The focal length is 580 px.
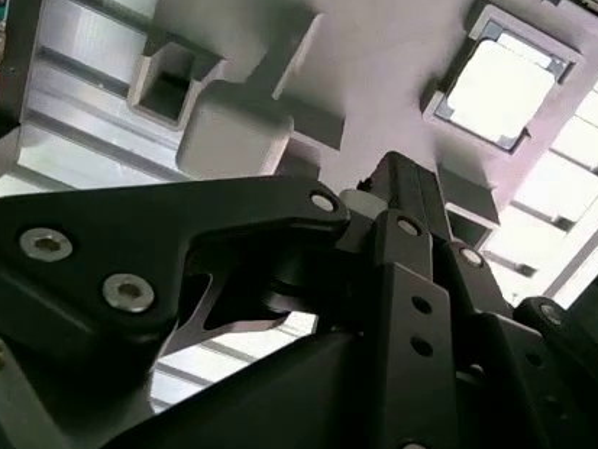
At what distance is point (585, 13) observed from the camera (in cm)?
24.4

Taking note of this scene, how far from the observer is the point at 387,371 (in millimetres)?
74

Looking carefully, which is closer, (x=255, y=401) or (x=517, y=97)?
(x=255, y=401)

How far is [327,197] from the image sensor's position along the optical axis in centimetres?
11.9

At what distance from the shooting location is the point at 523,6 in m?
0.268

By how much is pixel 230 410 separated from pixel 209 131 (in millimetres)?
116

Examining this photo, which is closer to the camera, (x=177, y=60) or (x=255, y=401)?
(x=255, y=401)

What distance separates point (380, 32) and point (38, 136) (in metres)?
0.207

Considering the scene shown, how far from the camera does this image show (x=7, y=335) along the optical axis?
76mm

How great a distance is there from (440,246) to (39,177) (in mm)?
305

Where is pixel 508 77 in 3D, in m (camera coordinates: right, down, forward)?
(0.103, -0.072, 0.272)

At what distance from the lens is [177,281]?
81 millimetres

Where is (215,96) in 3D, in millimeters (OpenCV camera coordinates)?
(-24, -37, 169)

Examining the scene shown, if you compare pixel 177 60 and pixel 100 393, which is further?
pixel 177 60

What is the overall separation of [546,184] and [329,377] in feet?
0.934

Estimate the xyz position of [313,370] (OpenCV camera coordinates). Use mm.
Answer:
(2, 20, 80)

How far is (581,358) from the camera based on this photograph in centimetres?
10.3

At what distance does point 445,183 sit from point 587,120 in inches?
3.41

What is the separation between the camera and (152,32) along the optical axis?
30.4 cm

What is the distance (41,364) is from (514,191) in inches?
11.64

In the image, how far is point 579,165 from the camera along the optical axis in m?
0.315

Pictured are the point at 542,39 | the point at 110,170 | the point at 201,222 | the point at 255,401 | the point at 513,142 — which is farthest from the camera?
the point at 110,170

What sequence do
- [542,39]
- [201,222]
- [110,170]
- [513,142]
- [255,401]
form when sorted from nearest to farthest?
[255,401], [201,222], [542,39], [513,142], [110,170]
